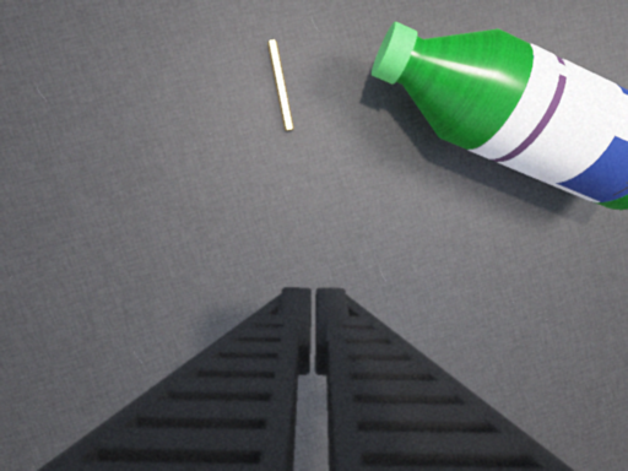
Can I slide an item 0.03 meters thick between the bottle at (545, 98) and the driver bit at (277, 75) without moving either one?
Yes.
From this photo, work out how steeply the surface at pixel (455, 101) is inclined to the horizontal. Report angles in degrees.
About 51 deg.
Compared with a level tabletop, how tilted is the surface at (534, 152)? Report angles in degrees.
About 56 deg.
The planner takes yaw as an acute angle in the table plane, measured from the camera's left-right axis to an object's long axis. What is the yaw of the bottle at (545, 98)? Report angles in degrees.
About 20 deg.
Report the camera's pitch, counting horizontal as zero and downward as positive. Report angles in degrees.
About 81 deg.
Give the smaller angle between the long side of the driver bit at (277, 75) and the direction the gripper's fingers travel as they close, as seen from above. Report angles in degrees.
About 78 deg.
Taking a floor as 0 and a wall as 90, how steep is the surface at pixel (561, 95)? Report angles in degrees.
About 2 deg.
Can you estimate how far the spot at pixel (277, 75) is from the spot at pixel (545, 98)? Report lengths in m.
About 0.15 meters.
